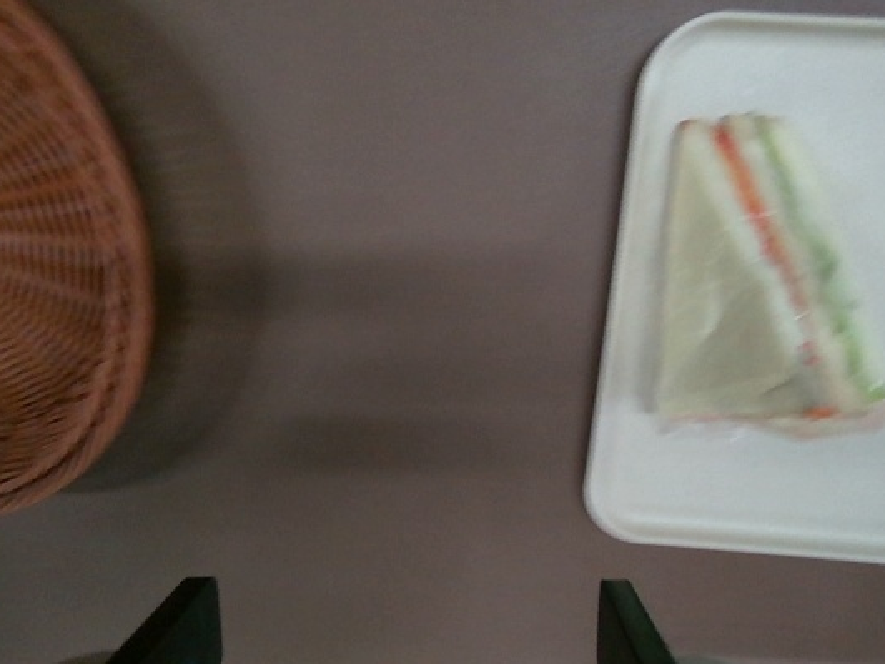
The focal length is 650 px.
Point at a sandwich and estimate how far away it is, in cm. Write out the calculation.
Position in the image: (769, 343)
Endpoints: (772, 426), (789, 125)
Span in pixels = √((789 - 772)² + (426 - 125)²) = 301 px
Physical span ≈ 13.9 cm
Depth = focal length × physical span / span in pixels = 650 × 13.9 / 301 = 30.0 cm
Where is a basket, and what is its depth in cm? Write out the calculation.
Position in the image: (37, 257)
Endpoints: (39, 19), (39, 500)
Span in pixels = 500 - 19 = 481 px
Physical span ≈ 22.4 cm
Depth = focal length × physical span / span in pixels = 650 × 22.4 / 481 = 30.3 cm
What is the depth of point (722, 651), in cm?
39.7
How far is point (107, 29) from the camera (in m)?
0.302
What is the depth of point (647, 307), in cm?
32.8
